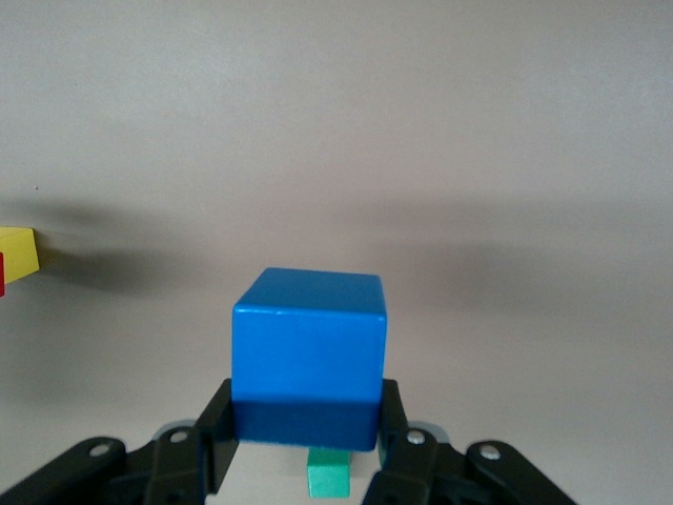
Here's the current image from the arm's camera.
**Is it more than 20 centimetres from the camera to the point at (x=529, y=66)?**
yes

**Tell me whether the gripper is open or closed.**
Partly open, around the blue cube

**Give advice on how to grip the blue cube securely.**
Press evenly on two opposite flat sides so it doesn't twist or slip.

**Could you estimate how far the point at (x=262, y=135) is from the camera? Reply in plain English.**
Roughly 41.5 centimetres.

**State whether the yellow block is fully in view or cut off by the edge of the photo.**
The yellow block is cut off by the left edge of the photo.

